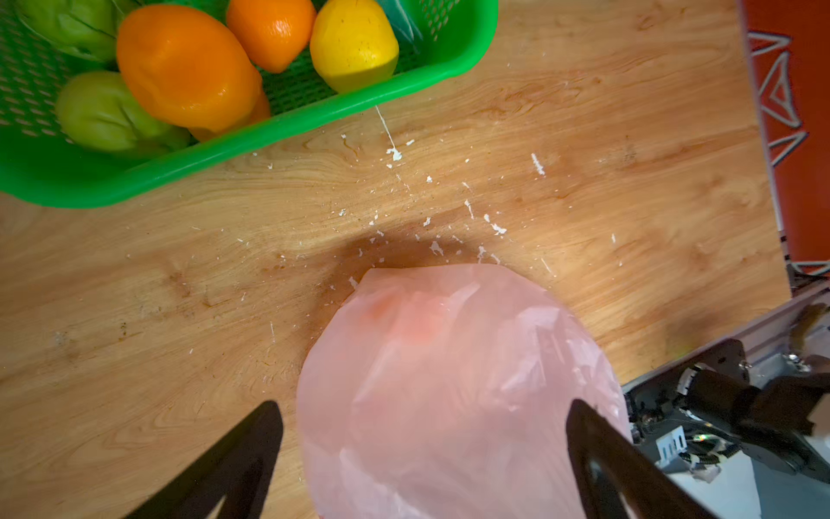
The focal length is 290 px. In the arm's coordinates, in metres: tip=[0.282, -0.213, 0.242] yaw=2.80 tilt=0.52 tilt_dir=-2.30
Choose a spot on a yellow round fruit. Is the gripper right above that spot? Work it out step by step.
Yellow round fruit: at (355, 49)
Going straight down, the gripper lands at: (373, 302)
Offset right in the image: about -0.020 m
Offset up in the image: about 0.206 m
Image right, in the arm's axes = (cos(yaw), sin(yaw)) = (cos(2.80), sin(2.80)) = (-0.942, 0.335)
Image up, in the arm's axes = (-sin(yaw), cos(yaw)) = (-0.335, -0.942)
Move = offset right * image right + offset up * image up = -0.020 * (-0.942, 0.335) + 0.206 * (-0.335, -0.942) = (-0.050, -0.201) m
Target = tip + move = (0.282, -0.213) + (-0.050, -0.201) = (0.232, -0.414) m
Distance to move = sqrt((-0.050)^2 + (-0.201)^2) = 0.207 m
Lined up (within 0.02 m)? 0.207 >= 0.02, so no
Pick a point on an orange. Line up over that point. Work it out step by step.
Orange: at (272, 26)
Going straight down, the gripper lands at: (373, 302)
Offset right in the image: about -0.087 m
Offset up in the image: about 0.221 m
Image right, in the arm's axes = (cos(yaw), sin(yaw)) = (cos(2.80), sin(2.80)) = (-0.942, 0.335)
Image up, in the arm's axes = (-sin(yaw), cos(yaw)) = (-0.335, -0.942)
Move = offset right * image right + offset up * image up = -0.087 * (-0.942, 0.335) + 0.221 * (-0.335, -0.942) = (0.008, -0.237) m
Target = tip + move = (0.282, -0.213) + (0.008, -0.237) = (0.290, -0.450) m
Distance to move = sqrt(0.008^2 + (-0.237)^2) = 0.237 m
Lined up before the move (within 0.02 m)? 0.237 >= 0.02, so no
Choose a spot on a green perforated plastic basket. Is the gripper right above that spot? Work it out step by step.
Green perforated plastic basket: at (448, 18)
Going straight down, the gripper lands at: (373, 302)
Offset right in the image: about 0.065 m
Offset up in the image: about 0.261 m
Image right, in the arm's axes = (cos(yaw), sin(yaw)) = (cos(2.80), sin(2.80)) = (-0.942, 0.335)
Image up, in the arm's axes = (-sin(yaw), cos(yaw)) = (-0.335, -0.942)
Move = offset right * image right + offset up * image up = 0.065 * (-0.942, 0.335) + 0.261 * (-0.335, -0.942) = (-0.149, -0.224) m
Target = tip + move = (0.282, -0.213) + (-0.149, -0.224) = (0.133, -0.437) m
Distance to move = sqrt((-0.149)^2 + (-0.224)^2) = 0.269 m
Lined up (within 0.02 m)? 0.269 >= 0.02, so no
